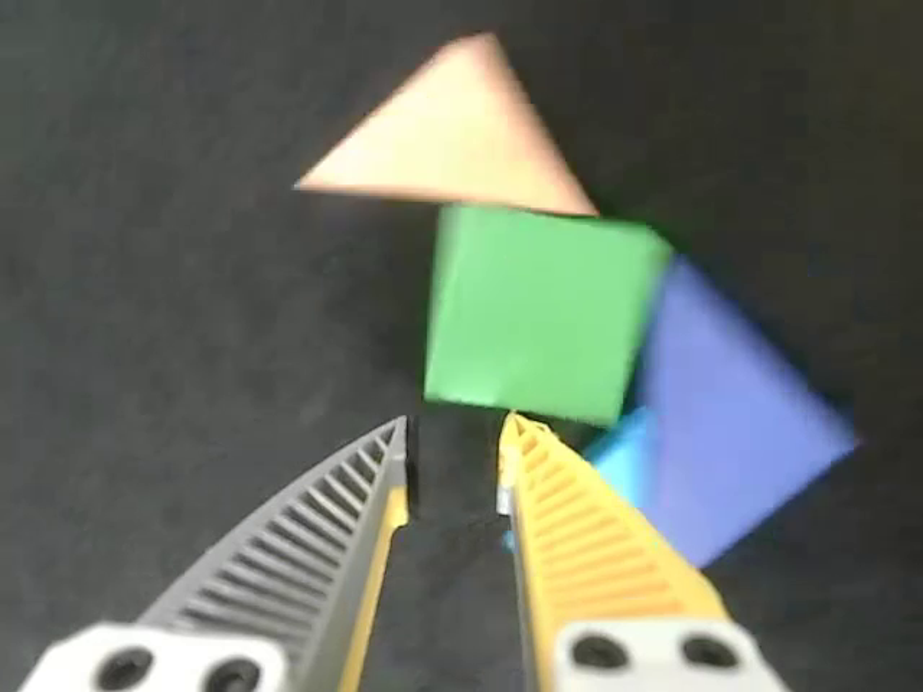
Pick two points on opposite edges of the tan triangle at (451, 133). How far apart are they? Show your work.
Physical size ≈ 2.6 cm
Endpoints: (446, 200), (459, 39)
Size in pixels = √((459 − 446)² + (200 − 39)²) = 162 px
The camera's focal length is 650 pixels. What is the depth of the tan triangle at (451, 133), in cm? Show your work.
Distance = focal length × physical size / size in pixels = 650 × 2.6 / 162 = 10.4 cm
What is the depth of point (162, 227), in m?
0.122
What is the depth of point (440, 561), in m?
0.140
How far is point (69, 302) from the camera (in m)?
0.129
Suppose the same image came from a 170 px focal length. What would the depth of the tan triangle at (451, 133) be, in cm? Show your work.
Distance = focal length × physical size / size in pixels = 170 × 2.6 / 162 = 2.7 cm
